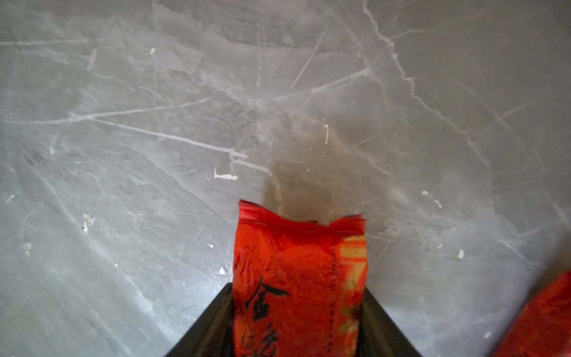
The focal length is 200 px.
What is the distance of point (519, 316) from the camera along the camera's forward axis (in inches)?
4.04

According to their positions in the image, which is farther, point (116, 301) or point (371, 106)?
point (116, 301)

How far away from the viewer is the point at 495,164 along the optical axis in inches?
3.85

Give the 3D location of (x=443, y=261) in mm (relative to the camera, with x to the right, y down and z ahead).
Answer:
(79, 40, 104)

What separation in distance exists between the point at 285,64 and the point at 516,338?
0.171m

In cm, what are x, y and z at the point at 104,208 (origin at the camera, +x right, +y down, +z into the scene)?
(-10.6, 1.6, 11.4)

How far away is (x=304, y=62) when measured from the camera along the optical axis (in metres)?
0.099

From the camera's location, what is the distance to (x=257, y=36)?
0.099m

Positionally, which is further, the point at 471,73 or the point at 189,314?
the point at 189,314

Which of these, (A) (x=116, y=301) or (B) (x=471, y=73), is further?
(A) (x=116, y=301)

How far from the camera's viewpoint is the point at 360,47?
96 millimetres

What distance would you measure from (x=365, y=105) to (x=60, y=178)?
17.1 centimetres

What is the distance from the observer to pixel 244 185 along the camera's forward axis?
10.7 cm

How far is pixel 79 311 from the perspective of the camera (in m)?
0.122

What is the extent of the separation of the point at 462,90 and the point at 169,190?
156 mm

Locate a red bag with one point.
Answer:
(296, 247)

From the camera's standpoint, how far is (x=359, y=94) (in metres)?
0.099

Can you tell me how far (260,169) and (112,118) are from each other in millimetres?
85
